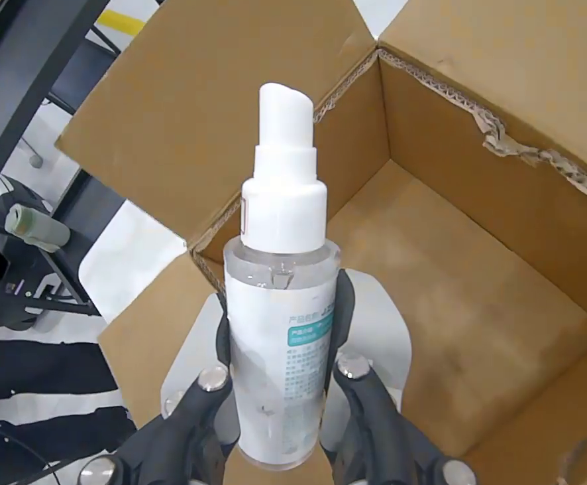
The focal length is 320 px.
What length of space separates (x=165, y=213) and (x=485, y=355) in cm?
33.1

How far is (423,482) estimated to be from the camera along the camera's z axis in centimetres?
6.3

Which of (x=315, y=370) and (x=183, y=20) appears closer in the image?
(x=315, y=370)

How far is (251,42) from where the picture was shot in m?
0.23

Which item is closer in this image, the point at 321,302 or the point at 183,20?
the point at 321,302

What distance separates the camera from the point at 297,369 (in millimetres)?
102

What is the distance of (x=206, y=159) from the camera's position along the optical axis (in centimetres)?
25.6

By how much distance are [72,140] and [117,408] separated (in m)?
1.08

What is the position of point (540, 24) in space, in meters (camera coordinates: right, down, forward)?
(0.164, -0.145, 0.214)

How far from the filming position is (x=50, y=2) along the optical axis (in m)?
0.60

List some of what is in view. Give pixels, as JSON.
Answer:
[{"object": "clear spray bottle", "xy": [281, 304]}]

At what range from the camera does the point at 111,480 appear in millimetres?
58

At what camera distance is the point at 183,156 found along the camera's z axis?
0.24 meters

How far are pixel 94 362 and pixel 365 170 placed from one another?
36.02 inches

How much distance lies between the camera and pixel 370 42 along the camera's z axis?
27.5 cm

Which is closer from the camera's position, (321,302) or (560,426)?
(321,302)

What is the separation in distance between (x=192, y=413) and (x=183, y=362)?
0.078 feet

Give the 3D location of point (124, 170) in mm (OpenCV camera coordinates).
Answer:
(-119, -49, 228)
